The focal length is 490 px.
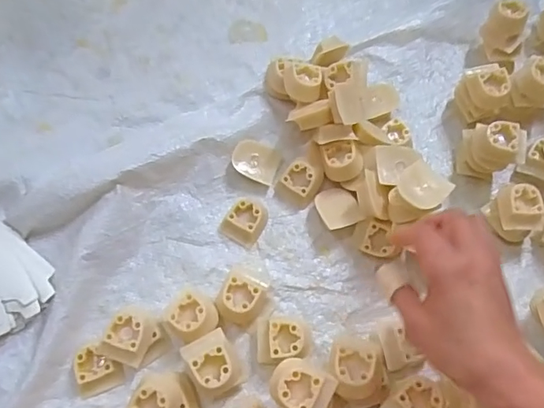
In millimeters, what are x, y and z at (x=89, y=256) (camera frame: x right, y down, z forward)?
(-165, 47, 439)

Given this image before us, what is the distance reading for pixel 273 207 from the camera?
48.9cm

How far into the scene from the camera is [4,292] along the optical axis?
42.7cm

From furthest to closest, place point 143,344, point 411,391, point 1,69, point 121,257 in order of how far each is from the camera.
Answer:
point 1,69 > point 121,257 > point 143,344 > point 411,391

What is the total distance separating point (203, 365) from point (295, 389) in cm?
7.8

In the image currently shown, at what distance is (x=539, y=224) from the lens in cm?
45.3

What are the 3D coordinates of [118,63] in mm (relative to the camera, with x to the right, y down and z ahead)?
(-172, -158, 544)

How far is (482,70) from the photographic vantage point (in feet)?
1.607

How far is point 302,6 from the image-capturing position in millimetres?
577

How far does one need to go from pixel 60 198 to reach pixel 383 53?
37.6cm

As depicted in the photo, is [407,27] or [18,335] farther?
[407,27]

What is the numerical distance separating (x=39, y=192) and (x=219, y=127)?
182 millimetres

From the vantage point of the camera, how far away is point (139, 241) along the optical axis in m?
0.463

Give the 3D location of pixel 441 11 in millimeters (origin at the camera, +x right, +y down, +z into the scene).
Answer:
(195, -221, 557)

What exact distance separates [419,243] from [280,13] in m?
0.371

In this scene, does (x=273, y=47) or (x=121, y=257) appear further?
(x=273, y=47)

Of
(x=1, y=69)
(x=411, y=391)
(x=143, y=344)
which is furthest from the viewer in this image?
(x=1, y=69)

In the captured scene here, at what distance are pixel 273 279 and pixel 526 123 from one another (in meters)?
0.326

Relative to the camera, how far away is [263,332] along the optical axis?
0.417m

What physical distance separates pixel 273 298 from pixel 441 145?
0.243 m

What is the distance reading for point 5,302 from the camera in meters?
0.426

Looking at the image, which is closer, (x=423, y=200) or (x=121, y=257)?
(x=423, y=200)

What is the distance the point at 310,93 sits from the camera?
0.486m
